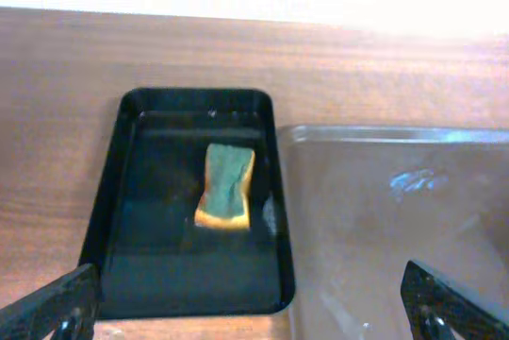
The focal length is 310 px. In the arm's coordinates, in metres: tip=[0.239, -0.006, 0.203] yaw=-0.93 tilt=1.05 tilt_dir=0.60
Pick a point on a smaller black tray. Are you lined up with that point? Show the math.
Smaller black tray: at (187, 197)
Spot straight below the gripper: below the image
Error right in the image ≈ -0.061 m
Error up in the image ≈ 0.140 m
Image right, in the arm's axes = (cos(yaw), sin(yaw)) = (cos(-0.93), sin(-0.93)) = (0.598, -0.802)
Image up, in the arm's axes = (-sin(yaw), cos(yaw)) = (0.802, 0.598)
Move = error right × image right + error up × image up = -0.061 × (0.598, -0.802) + 0.140 × (0.802, 0.598) = (0.076, 0.133) m
Goal = tip + move = (0.239, -0.006) + (0.076, 0.133) = (0.315, 0.127) m
Length of the move = √(0.076² + 0.133²) = 0.153 m
Lined up (within 0.02 m)? 0.153 ≥ 0.02, so no
